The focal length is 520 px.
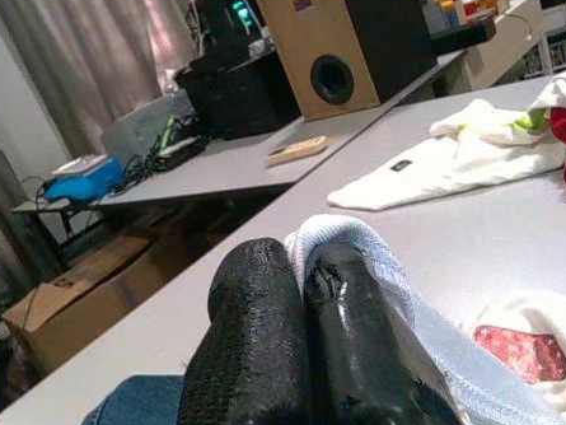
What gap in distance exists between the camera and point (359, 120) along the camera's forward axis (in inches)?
41.26

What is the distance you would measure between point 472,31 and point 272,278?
129.9 cm

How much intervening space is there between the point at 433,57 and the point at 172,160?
0.707 metres

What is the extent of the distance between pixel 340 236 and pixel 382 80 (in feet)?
3.424

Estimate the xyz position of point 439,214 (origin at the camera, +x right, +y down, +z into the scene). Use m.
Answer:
(0.169, 0.003, 0.575)

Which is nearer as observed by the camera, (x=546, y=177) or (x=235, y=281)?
(x=235, y=281)

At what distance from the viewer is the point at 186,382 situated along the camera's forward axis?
0.222 feet

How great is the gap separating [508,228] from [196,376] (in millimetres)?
484

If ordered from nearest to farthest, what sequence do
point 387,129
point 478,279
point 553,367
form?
point 553,367, point 478,279, point 387,129

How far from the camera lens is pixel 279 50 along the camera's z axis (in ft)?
3.946

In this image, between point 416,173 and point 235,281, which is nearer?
point 235,281

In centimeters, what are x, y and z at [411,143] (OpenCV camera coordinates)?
(19.9, -10.7, 82.4)

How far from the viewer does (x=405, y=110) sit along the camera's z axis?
993 millimetres

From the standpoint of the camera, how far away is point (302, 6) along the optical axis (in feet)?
3.639

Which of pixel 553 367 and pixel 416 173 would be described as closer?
pixel 553 367

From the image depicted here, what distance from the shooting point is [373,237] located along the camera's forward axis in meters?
0.097

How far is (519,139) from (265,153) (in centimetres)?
60.5

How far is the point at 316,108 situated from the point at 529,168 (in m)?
0.681

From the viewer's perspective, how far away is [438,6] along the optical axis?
1.302 m

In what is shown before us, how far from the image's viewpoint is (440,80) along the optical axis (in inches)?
50.18

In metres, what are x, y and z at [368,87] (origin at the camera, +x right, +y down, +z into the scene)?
(0.172, -0.255, 1.076)

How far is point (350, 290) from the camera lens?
7.5 centimetres

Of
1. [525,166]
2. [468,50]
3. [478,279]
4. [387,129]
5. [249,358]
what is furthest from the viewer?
[468,50]
